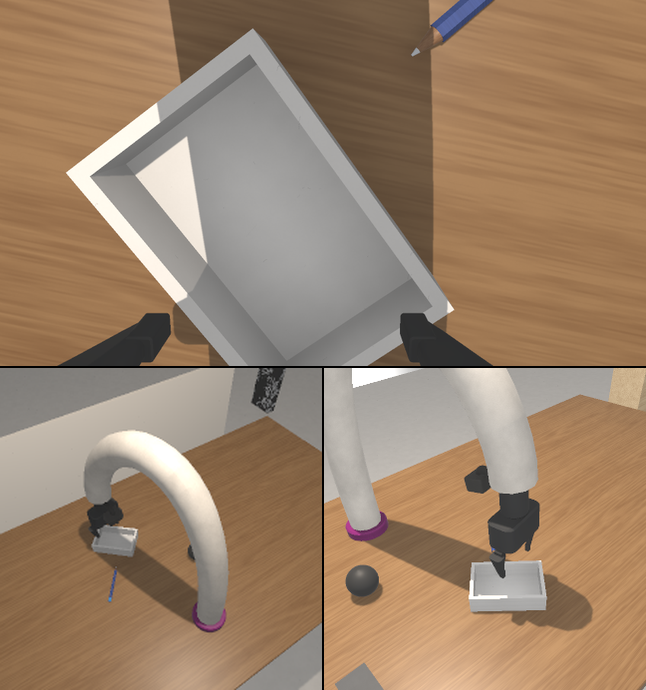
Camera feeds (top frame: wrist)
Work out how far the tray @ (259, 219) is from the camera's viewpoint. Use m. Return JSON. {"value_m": 0.19}
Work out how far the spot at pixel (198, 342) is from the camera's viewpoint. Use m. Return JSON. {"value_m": 0.21}
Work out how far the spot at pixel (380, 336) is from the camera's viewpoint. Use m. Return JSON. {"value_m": 0.17}
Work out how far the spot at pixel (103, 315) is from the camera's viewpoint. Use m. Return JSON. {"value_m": 0.20}
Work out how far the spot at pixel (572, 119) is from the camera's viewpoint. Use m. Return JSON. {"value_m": 0.19}
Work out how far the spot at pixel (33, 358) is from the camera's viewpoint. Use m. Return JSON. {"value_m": 0.21}
